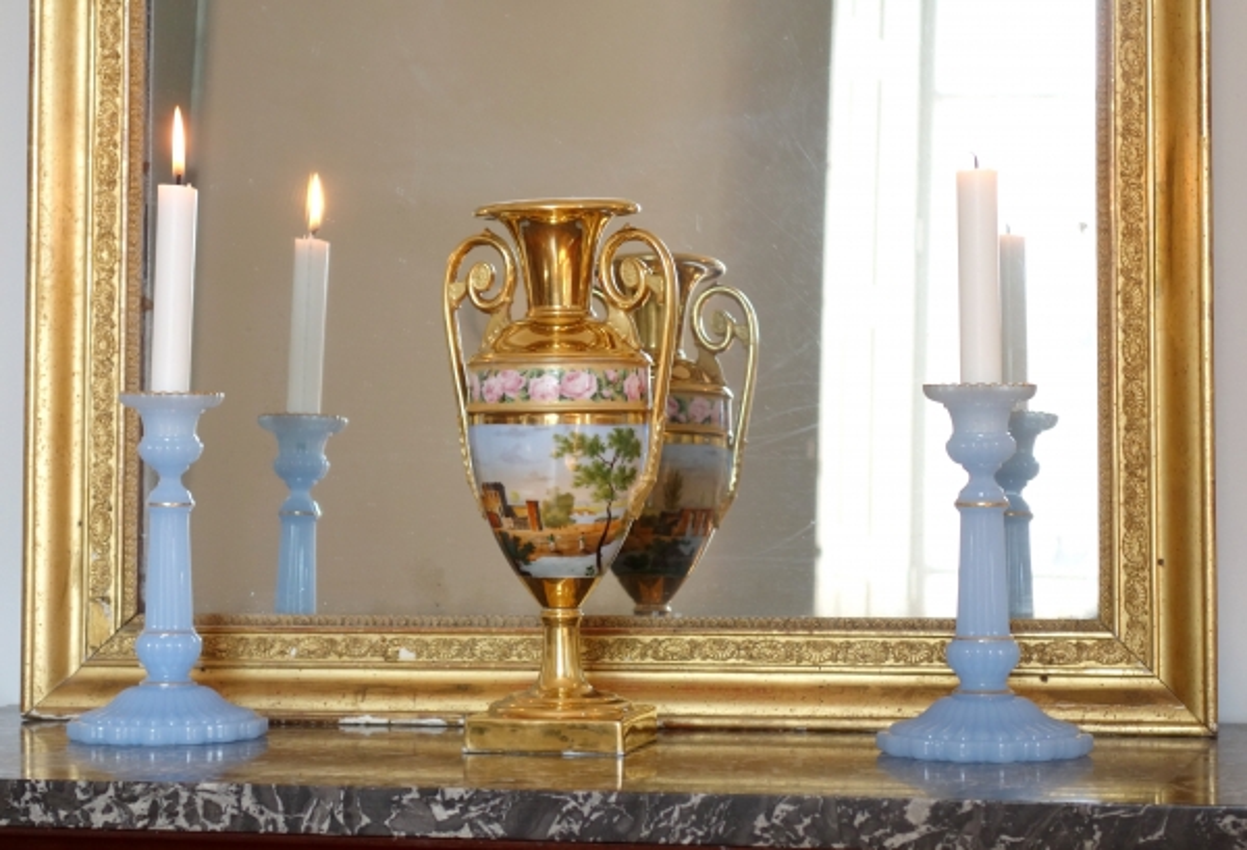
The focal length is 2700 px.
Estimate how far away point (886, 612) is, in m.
1.821
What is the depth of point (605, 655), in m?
1.843
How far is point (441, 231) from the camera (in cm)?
188.9
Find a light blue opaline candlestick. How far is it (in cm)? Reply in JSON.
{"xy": [982, 609], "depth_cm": 170.1}
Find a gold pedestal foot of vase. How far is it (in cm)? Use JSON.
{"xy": [562, 707], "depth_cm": 170.2}
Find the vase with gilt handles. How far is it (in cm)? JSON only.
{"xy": [562, 441], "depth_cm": 167.8}
